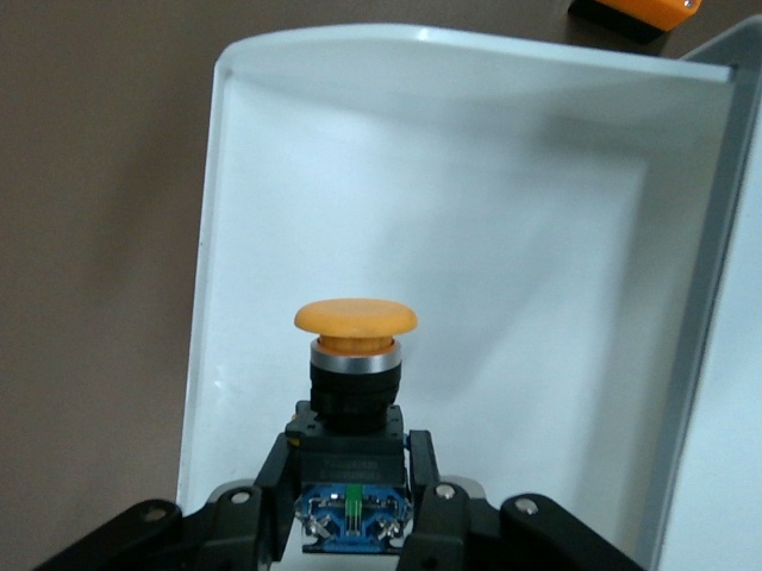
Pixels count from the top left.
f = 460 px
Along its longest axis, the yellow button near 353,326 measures 4 cm.
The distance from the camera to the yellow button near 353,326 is 14 cm.
